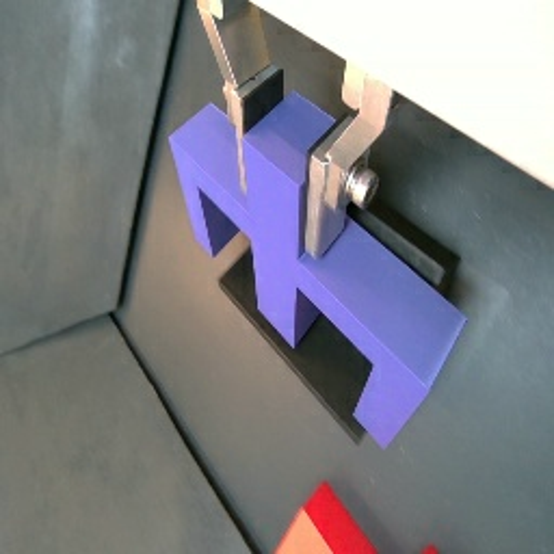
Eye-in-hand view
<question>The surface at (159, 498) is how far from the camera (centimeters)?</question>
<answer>Looks like 30.4 cm.</answer>
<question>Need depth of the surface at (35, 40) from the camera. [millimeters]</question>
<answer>286 mm, roughly.</answer>
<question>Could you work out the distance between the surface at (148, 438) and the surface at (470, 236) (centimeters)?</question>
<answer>Somewhere around 30.3 cm.</answer>
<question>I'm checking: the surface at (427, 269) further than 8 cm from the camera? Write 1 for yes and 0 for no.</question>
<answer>1</answer>
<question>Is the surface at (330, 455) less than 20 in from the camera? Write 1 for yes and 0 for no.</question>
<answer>1</answer>
